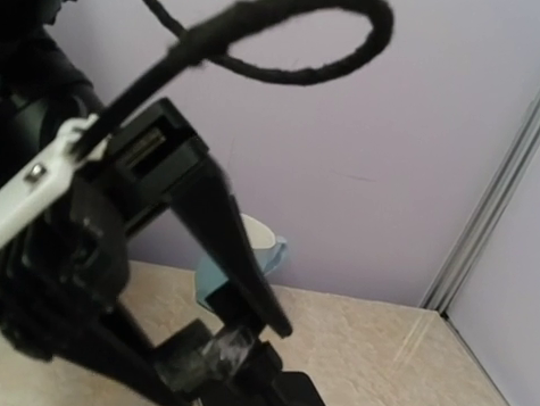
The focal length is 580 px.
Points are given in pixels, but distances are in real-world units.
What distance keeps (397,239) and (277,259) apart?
255 millimetres

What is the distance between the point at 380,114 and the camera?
0.805m

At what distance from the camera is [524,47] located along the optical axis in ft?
2.665

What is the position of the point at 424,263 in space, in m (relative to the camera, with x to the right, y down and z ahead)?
(0.263, 0.102, 0.965)

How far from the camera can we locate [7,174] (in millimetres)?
209

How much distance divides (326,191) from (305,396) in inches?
12.65

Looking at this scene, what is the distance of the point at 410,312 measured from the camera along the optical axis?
916mm

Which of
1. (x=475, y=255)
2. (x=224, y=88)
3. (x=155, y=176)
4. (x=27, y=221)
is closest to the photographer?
(x=27, y=221)

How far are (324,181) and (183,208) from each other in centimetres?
64.2

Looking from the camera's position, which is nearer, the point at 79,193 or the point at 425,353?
the point at 79,193

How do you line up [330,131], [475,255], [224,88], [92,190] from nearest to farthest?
[92,190], [224,88], [330,131], [475,255]

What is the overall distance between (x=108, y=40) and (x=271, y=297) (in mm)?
534

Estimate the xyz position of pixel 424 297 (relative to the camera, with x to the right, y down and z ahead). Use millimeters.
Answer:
(275, 168, 1002)

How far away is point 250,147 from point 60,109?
1.872 feet

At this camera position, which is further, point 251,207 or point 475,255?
point 475,255

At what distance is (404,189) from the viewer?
2.885 ft

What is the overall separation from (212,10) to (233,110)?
13.3cm

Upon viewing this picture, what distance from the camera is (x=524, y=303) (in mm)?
828

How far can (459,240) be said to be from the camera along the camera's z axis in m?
0.955

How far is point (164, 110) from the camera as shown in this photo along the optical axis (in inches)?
7.92

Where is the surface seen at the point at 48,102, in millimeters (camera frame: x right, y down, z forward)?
(-84, -38, 211)

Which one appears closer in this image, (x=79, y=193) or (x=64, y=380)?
(x=79, y=193)

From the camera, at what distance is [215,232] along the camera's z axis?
0.208m
